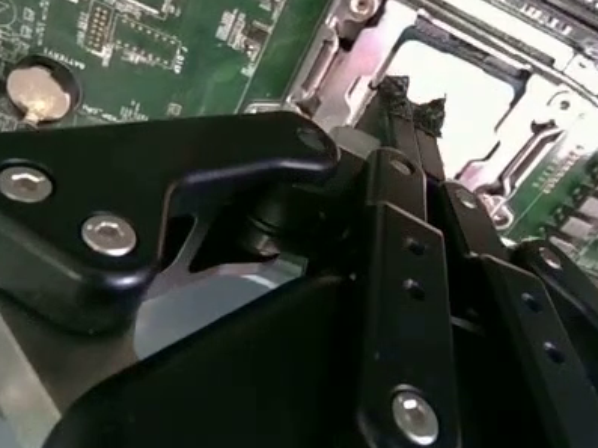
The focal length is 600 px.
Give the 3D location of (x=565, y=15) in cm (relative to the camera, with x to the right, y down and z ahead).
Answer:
(7.6, -5.9, 15.9)

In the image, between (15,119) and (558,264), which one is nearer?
(558,264)

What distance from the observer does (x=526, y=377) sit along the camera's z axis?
0.076 metres

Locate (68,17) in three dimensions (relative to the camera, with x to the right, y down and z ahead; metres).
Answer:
(-0.070, -0.063, 0.181)

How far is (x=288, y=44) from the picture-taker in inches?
7.00

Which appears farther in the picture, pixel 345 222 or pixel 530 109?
pixel 530 109

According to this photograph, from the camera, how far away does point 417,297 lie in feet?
0.272

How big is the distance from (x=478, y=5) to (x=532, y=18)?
0.054ft

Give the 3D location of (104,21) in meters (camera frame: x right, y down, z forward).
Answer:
(-0.059, -0.061, 0.181)

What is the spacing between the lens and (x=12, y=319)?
0.242 feet

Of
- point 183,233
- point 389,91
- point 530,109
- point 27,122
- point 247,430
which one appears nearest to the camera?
point 247,430

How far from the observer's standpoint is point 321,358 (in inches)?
2.98

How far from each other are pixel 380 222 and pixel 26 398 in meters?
0.052

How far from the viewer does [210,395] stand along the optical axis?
0.066 m

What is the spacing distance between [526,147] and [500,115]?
16 millimetres

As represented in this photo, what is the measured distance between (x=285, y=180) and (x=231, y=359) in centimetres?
4.2

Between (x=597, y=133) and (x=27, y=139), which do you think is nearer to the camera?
(x=27, y=139)

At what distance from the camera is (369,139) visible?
0.438 ft

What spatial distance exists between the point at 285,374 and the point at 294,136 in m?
0.051

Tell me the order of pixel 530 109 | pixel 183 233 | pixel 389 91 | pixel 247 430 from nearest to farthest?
pixel 247 430, pixel 183 233, pixel 389 91, pixel 530 109

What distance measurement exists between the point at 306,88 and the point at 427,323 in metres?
0.117

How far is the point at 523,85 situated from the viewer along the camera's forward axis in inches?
6.67

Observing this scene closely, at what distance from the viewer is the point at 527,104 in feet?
0.570
